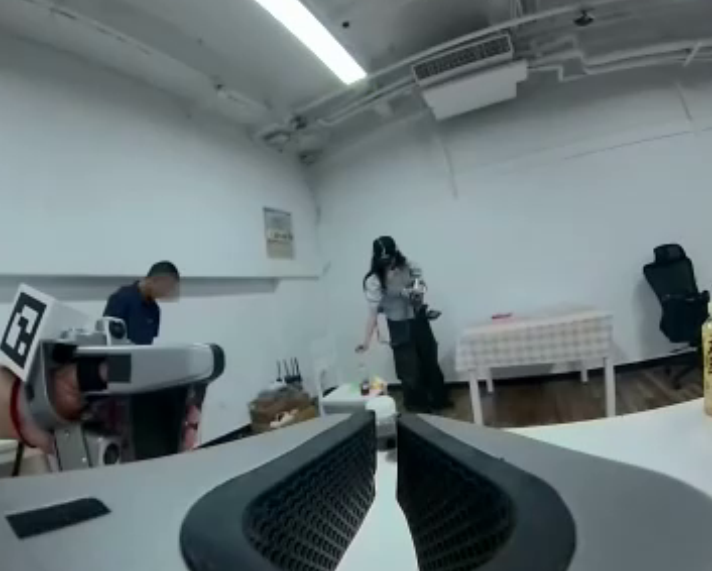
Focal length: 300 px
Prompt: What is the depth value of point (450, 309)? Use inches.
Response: 117 in

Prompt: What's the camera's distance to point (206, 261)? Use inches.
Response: 97 in

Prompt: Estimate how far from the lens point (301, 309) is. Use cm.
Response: 341 cm

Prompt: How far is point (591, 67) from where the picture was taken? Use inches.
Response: 72 in

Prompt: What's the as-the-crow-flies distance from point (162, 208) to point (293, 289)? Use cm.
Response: 159 cm

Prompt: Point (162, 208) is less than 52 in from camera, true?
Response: no

